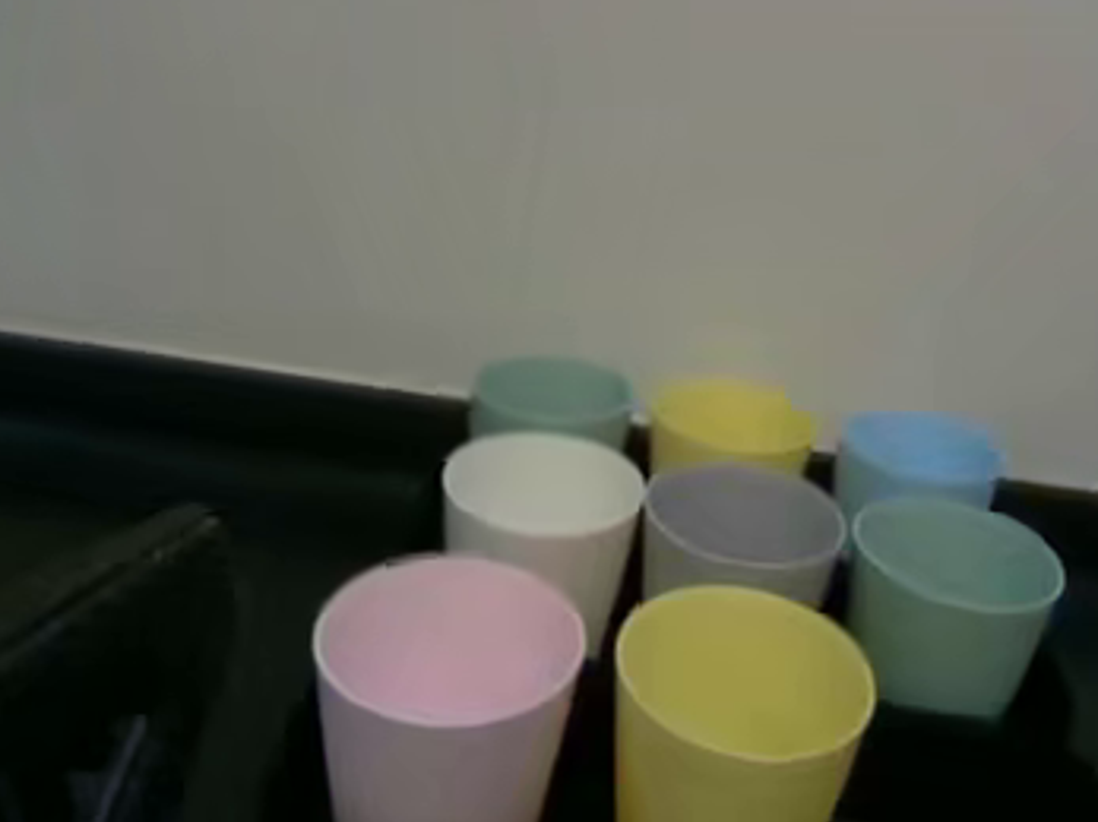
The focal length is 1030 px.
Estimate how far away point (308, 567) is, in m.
0.463
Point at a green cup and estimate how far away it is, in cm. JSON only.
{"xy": [954, 570], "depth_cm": 41.8}
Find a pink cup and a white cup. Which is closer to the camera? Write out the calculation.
Pink cup: pixel (447, 640), depth ≈ 32.7 cm
White cup: pixel (545, 491), depth ≈ 42.0 cm
Comparison: 32.7 < 42.0
Answer: pink cup
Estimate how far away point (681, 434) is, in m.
0.455
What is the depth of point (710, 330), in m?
0.509
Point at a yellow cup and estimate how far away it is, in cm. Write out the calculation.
Position in the image: (742, 668)
Edge pixels: (618, 712), (871, 712)
Size in pixels = 871 − 618 = 253 px
Physical size ≈ 7.4 cm
Depth = focal length × physical size ÷ size in pixels = 1030 × 7.4 ÷ 253 = 30.1 cm
